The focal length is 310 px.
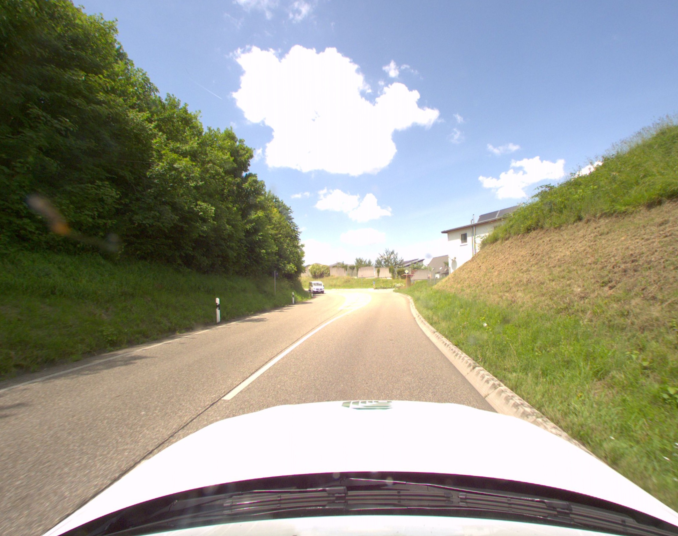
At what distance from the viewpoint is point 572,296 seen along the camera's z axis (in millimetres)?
6208

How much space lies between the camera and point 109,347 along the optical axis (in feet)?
27.9

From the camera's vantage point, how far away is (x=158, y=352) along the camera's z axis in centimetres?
742

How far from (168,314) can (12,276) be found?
14.6ft

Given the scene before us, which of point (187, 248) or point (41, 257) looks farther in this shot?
point (187, 248)

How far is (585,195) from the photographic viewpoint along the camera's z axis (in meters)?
10.1

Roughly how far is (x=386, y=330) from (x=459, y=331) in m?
2.79

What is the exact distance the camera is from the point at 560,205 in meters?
11.9

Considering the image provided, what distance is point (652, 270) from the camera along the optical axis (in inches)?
200

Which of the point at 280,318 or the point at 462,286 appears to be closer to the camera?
the point at 280,318

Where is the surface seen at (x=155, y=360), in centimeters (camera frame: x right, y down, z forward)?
(-373, 188, 658)

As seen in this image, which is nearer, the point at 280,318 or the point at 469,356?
the point at 469,356

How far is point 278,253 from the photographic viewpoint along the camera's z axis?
36.5 metres

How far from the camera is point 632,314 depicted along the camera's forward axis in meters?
4.32

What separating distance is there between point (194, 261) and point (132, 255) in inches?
113

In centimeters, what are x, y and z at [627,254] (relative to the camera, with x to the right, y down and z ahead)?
(612, -28, 610)

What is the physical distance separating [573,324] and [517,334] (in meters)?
1.29

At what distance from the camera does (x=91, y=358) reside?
7.01 m

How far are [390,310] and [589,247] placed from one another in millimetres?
11027

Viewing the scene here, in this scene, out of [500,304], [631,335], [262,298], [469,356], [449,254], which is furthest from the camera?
[449,254]

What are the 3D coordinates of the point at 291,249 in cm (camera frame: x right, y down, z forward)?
(-561, -217, 3862)

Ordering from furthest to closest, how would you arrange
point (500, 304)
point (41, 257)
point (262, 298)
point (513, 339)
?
1. point (262, 298)
2. point (41, 257)
3. point (500, 304)
4. point (513, 339)

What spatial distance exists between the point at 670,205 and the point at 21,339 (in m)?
14.2
